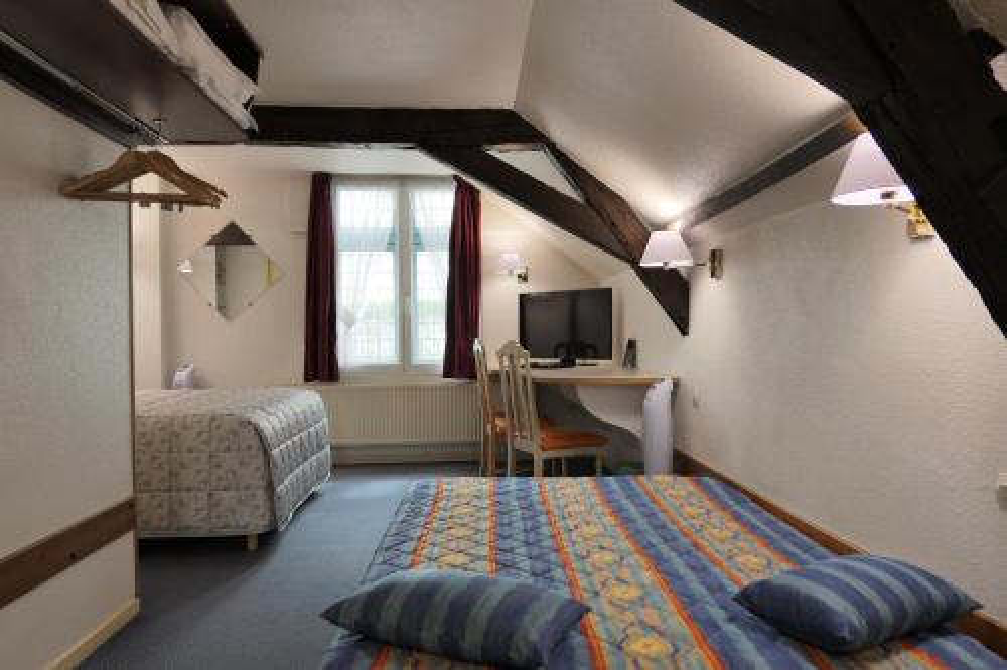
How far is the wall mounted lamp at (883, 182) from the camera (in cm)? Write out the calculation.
Edges: (832, 190), (935, 235)
Real size ≈ 26.0 cm
Size in pixels = √((935 − 832)² + (235 − 190)²) = 112 px
Focal length ≈ 630 px
Distance from the camera = focal length × real size ÷ size in pixels = 630 × 26.0 ÷ 112 = 146.2 cm
